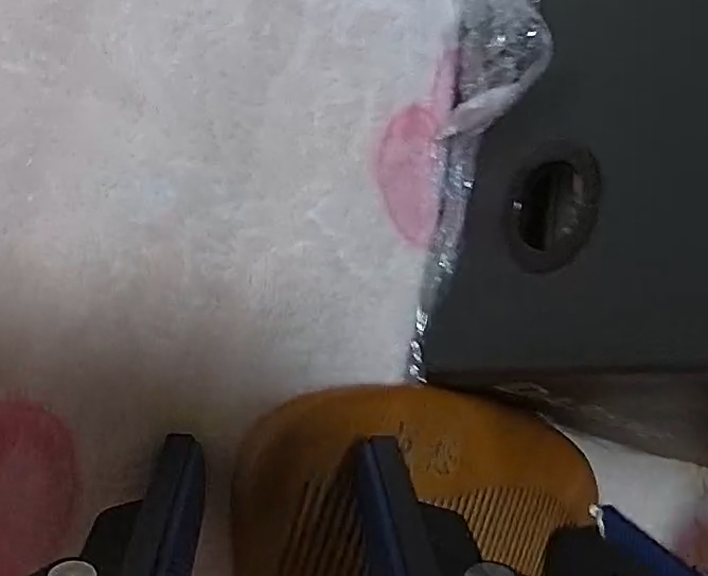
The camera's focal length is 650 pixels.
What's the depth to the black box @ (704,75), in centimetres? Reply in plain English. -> Estimated at 10.0 centimeters.
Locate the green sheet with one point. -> I don't see a green sheet.
